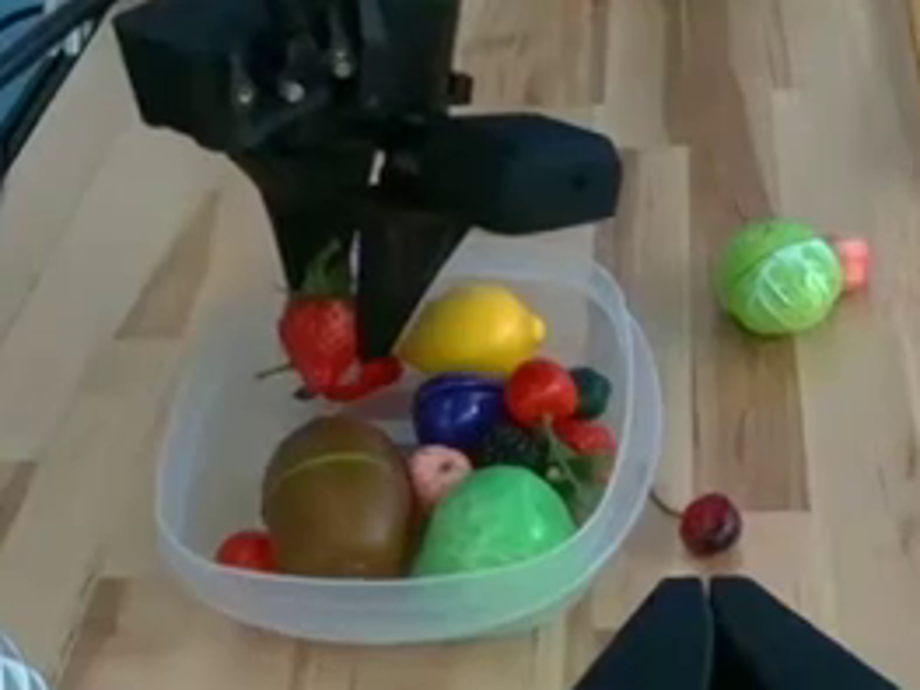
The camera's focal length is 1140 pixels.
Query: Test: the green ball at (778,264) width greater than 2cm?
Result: Yes.
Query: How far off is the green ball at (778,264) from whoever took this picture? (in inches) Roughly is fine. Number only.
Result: 18
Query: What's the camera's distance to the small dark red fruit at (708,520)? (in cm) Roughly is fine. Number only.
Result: 40
